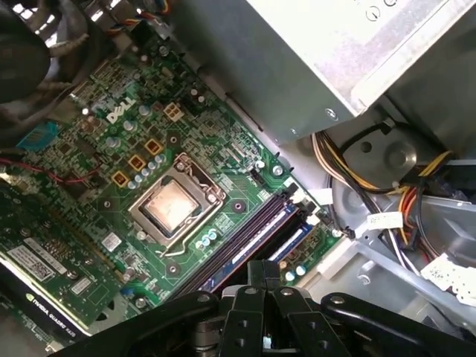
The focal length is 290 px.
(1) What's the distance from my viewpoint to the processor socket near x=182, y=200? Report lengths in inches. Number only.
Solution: 9.2
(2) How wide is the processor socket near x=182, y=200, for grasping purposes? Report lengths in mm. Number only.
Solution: 67
